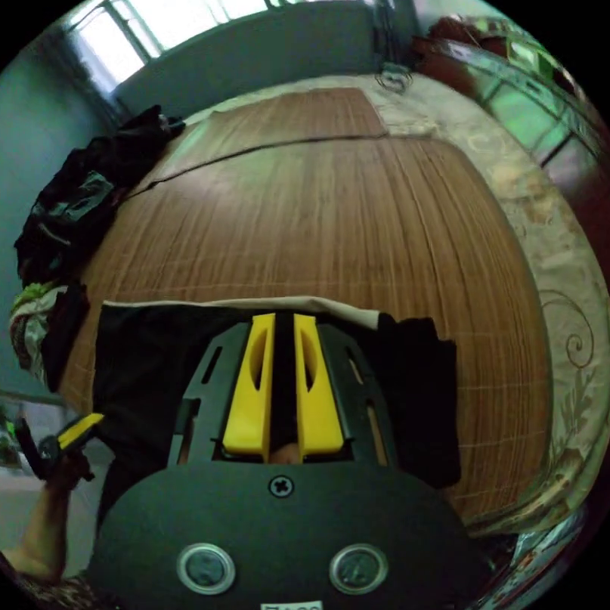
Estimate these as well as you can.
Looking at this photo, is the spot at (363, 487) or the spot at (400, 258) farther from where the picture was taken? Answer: spot at (400, 258)
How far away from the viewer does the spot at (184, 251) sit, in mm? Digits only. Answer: 359
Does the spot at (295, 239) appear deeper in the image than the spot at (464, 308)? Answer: Yes.
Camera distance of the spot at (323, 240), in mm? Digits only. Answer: 303
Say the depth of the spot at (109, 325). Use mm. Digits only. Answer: 274
